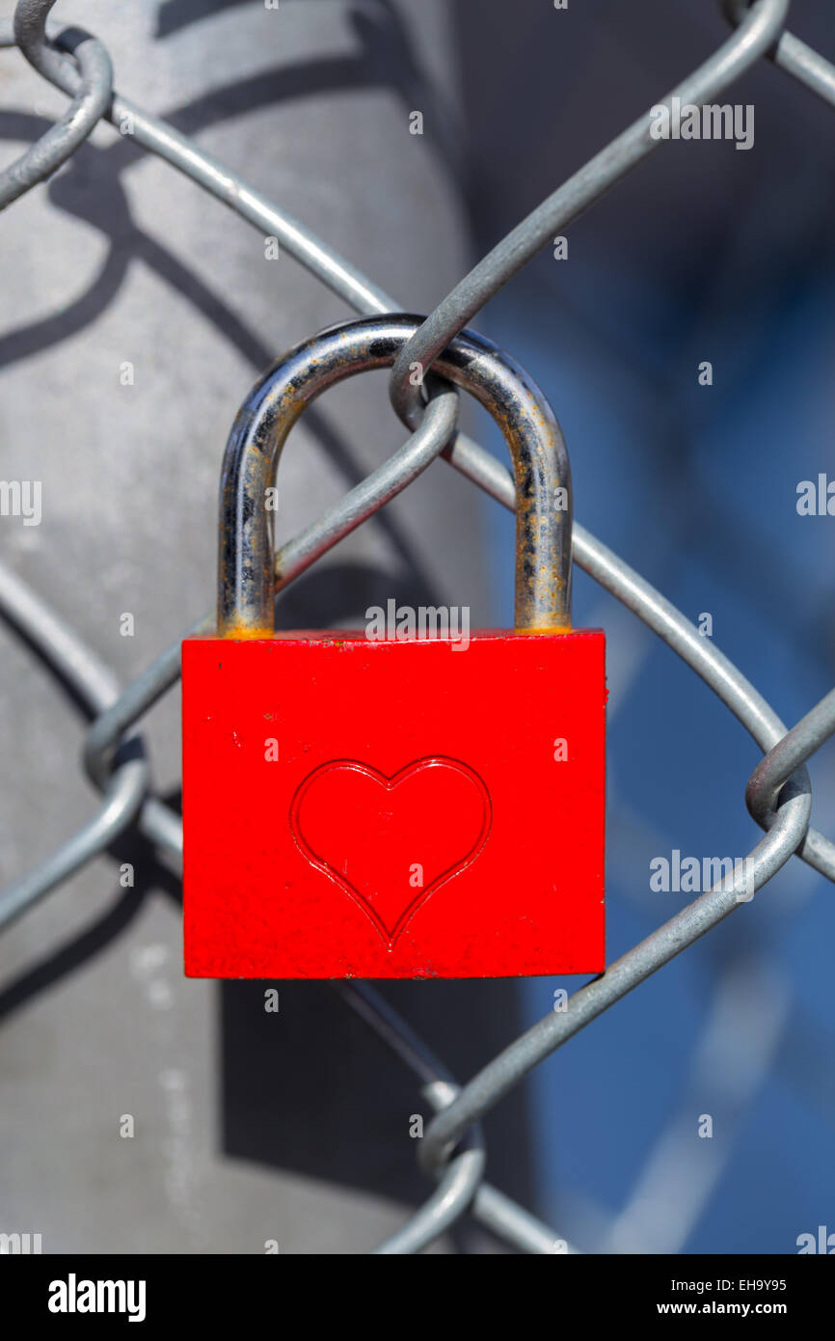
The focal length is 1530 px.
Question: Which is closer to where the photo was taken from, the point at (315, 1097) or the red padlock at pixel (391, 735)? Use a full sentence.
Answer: Of the red padlock at pixel (391, 735) and the point at (315, 1097), the one nearer the lens is the red padlock at pixel (391, 735).

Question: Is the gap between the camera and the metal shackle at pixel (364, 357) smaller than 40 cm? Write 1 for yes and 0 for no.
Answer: 1

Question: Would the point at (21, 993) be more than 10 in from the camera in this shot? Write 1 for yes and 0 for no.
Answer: 0

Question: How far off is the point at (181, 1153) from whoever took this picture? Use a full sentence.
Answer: The point at (181, 1153) lies at roughly 16.5 cm from the camera.

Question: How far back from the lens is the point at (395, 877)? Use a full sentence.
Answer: The point at (395, 877) is at a depth of 14.7 cm.

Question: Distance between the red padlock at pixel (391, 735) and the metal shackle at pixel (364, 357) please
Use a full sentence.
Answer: The red padlock at pixel (391, 735) and the metal shackle at pixel (364, 357) sit about 3.6 cm from each other.

